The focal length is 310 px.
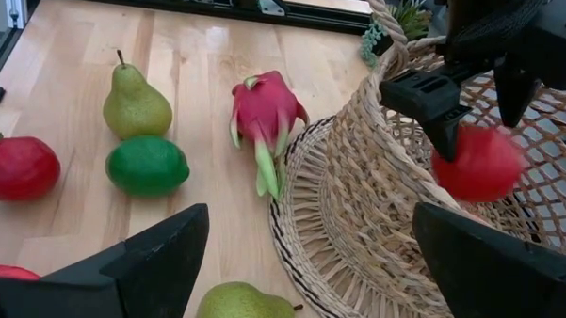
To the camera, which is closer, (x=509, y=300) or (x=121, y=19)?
(x=509, y=300)

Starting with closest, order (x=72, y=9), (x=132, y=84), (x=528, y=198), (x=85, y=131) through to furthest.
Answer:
1. (x=132, y=84)
2. (x=85, y=131)
3. (x=528, y=198)
4. (x=72, y=9)

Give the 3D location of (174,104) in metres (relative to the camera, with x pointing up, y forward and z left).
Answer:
(0.079, 0.443, 0.158)

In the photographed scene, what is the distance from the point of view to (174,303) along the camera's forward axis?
0.263ft

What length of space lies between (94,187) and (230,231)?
0.524 ft

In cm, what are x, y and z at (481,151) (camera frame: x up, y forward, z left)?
(0.7, 27.9, -18.2)

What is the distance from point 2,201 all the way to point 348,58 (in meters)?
0.593

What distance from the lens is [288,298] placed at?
31.7 cm

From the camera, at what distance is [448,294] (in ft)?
0.286

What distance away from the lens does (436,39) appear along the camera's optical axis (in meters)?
0.276

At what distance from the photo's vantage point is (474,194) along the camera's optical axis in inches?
11.53

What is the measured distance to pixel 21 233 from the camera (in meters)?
0.292

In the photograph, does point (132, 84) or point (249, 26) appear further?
point (249, 26)

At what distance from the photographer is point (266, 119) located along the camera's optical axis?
0.378 metres

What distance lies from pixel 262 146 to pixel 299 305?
0.181 metres

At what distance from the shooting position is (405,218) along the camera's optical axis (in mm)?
223

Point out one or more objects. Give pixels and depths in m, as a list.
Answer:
- apple (477, 163): 0.278 m

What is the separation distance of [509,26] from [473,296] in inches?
8.22
